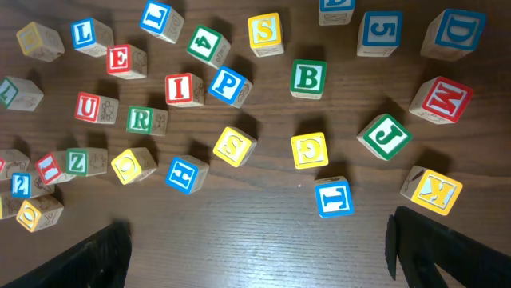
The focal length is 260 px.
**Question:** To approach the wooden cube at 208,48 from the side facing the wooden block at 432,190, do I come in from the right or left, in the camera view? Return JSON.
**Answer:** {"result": "right"}

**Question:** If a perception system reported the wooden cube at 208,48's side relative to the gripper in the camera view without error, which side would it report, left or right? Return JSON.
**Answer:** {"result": "left"}

